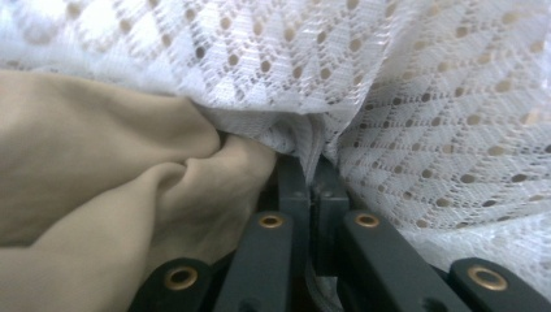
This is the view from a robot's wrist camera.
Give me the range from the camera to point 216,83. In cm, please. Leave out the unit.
8.4

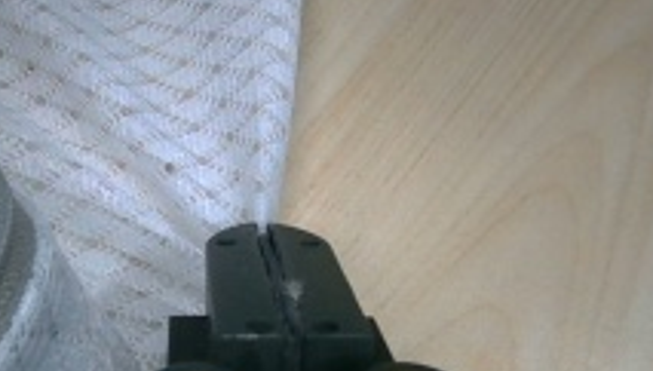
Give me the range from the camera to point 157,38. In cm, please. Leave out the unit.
13.4

